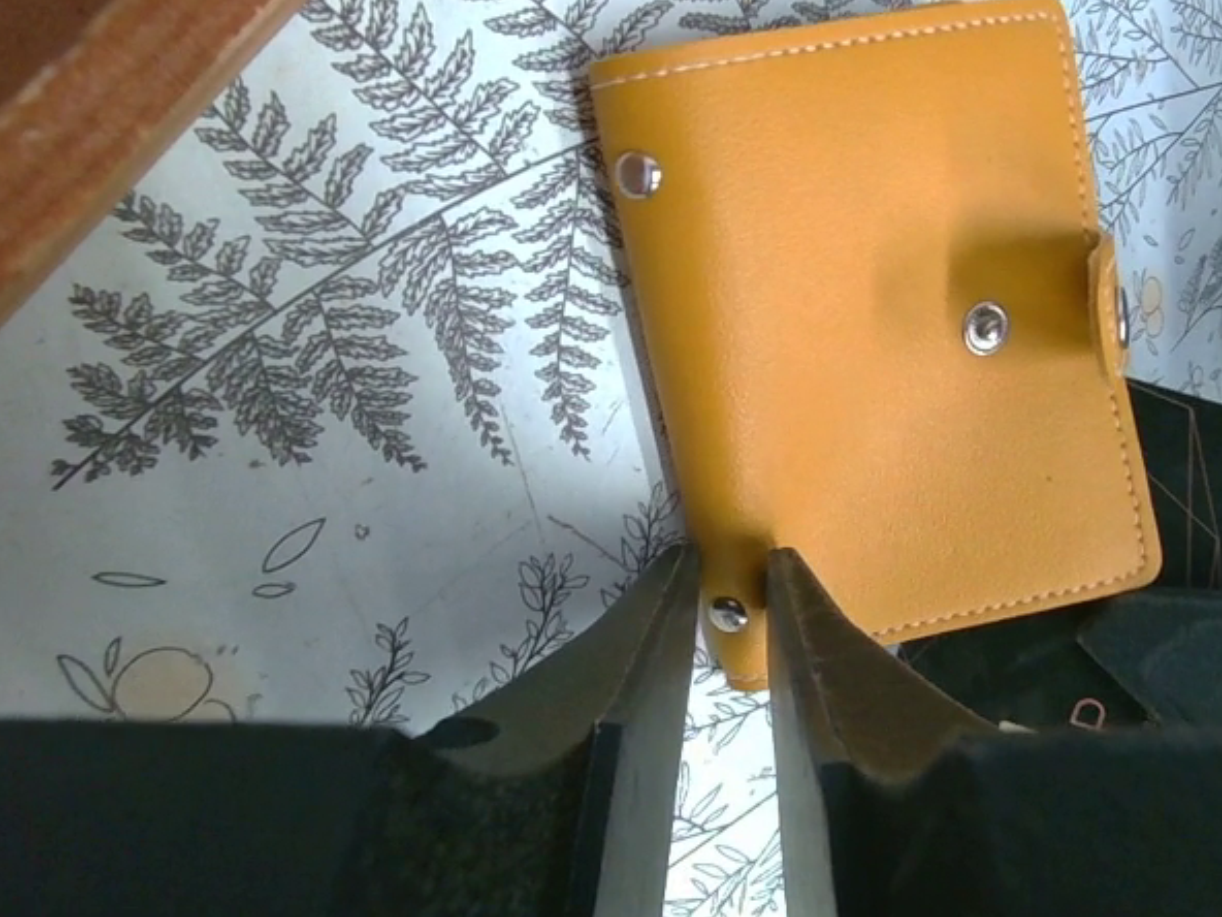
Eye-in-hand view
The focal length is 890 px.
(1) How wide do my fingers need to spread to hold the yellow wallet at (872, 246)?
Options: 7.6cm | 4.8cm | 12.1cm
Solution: 7.6cm
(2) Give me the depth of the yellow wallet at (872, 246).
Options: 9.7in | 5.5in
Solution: 5.5in
